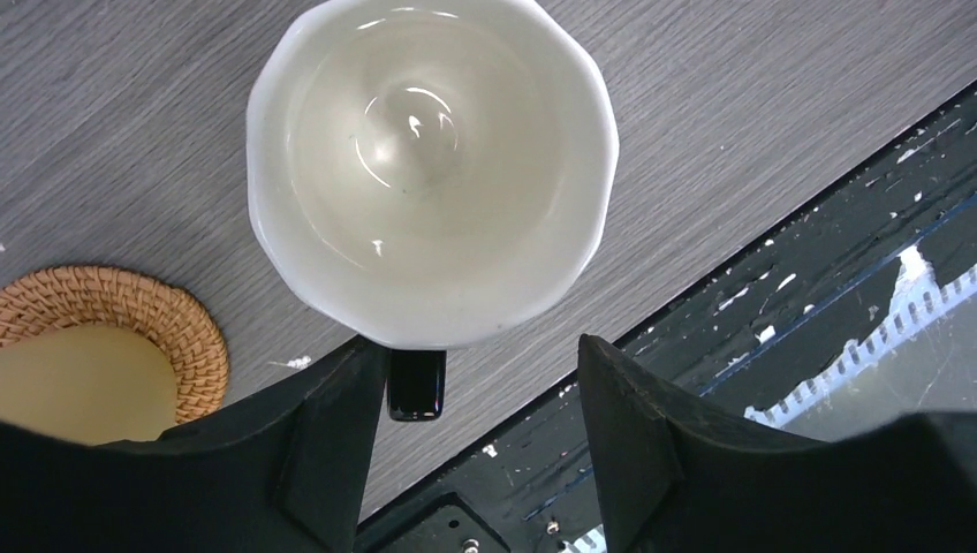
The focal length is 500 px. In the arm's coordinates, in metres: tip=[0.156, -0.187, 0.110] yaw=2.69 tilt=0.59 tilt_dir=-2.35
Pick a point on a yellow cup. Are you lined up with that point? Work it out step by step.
Yellow cup: pixel (75, 386)
Going straight down, the gripper lands at: (440, 254)
Gap right in the image ≈ -0.134 m
Gap up in the image ≈ -0.023 m
Image right, in the arm's axes = (cos(yaw), sin(yaw)) = (cos(2.69), sin(2.69)) = (-0.900, 0.436)
Image up, in the arm's axes = (-sin(yaw), cos(yaw)) = (-0.436, -0.900)
Move = gap right × image right + gap up × image up = -0.134 × (-0.900, 0.436) + (-0.023) × (-0.436, -0.900) = (0.131, -0.038) m
Goal = tip + move = (0.156, -0.187) + (0.131, -0.038) = (0.287, -0.225) m
Distance to move = √(0.131² + (-0.038)²) = 0.136 m
Lined up (within 0.02 m)? 0.136 ≥ 0.02, so no
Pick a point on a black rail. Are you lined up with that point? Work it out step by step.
Black rail: pixel (807, 277)
Going straight down, the gripper lands at: (440, 254)
Gap right in the image ≈ 0.214 m
Gap up in the image ≈ -0.026 m
Image right, in the arm's axes = (cos(yaw), sin(yaw)) = (cos(2.69), sin(2.69)) = (-0.900, 0.436)
Image up, in the arm's axes = (-sin(yaw), cos(yaw)) = (-0.436, -0.900)
Move = gap right × image right + gap up × image up = 0.214 × (-0.900, 0.436) + (-0.026) × (-0.436, -0.900) = (-0.181, 0.117) m
Goal = tip + move = (0.156, -0.187) + (-0.181, 0.117) = (-0.025, -0.070) m
Distance to move = √((-0.181)² + 0.117²) = 0.216 m
Lined up (within 0.02 m)? 0.216 ≥ 0.02, so no
